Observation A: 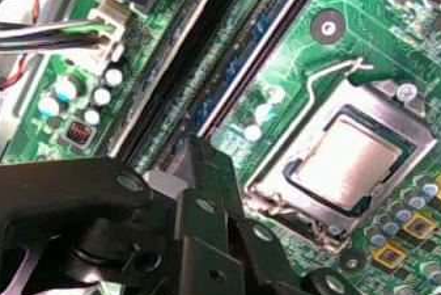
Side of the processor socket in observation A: right.
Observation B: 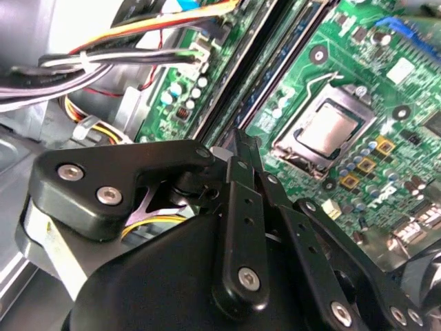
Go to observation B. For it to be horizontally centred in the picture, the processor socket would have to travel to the left.
